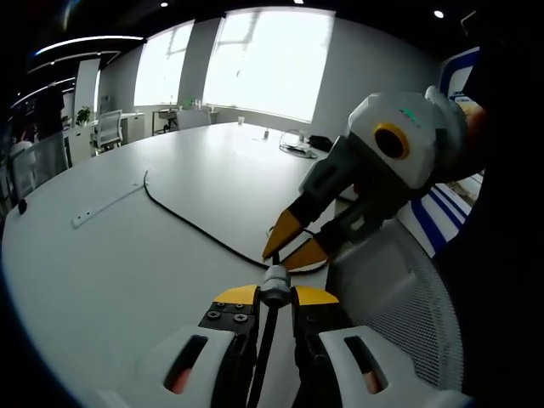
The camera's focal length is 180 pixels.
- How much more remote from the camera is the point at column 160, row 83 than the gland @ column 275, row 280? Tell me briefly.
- About 2568 mm further away.
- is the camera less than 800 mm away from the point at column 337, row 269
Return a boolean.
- True
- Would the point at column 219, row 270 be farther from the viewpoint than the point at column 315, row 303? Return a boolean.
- True
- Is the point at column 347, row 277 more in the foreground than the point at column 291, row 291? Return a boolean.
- False
